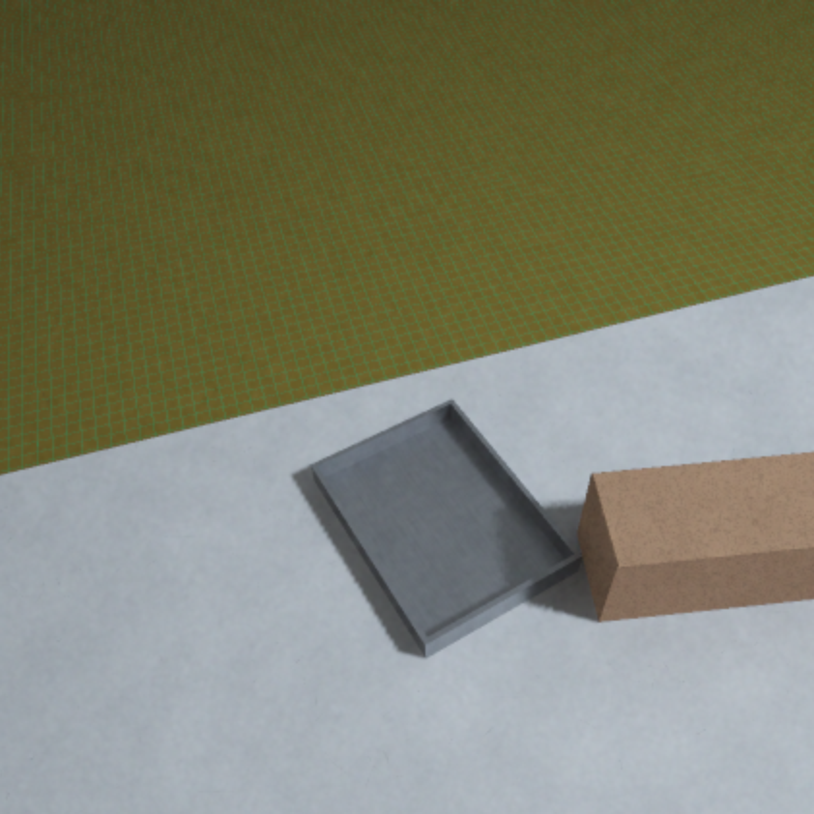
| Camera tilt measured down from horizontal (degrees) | 49° |
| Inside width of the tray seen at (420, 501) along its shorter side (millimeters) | 110 mm |
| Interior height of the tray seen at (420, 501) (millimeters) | 17 mm |
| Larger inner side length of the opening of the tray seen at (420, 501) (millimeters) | 152 mm |
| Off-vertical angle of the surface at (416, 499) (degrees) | 90° |
